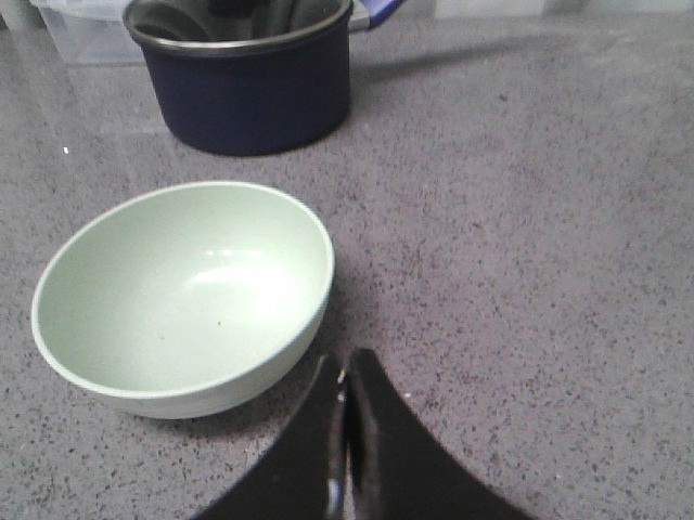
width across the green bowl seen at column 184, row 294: 0.130 metres
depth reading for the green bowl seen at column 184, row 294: 0.309 metres
